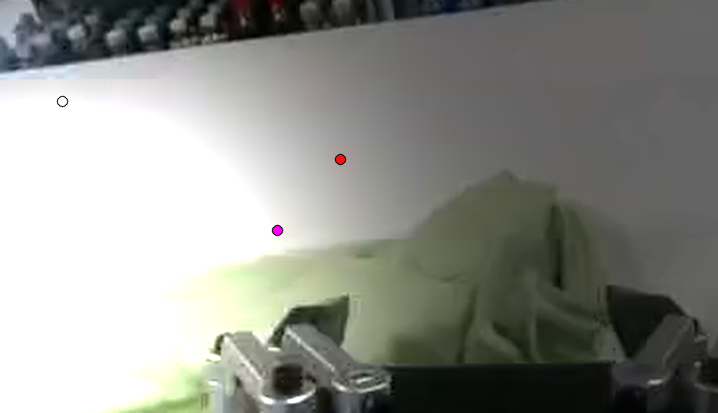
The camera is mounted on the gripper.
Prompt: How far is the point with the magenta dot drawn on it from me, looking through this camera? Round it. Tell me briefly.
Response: Depth: 40 centimeters.

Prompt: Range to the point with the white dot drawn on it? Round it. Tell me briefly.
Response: 64 centimeters from the camera.

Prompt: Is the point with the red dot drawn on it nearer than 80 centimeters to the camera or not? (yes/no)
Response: Yes.

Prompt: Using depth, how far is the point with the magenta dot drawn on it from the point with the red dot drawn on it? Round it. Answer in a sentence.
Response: I'd say 8 centimeters.

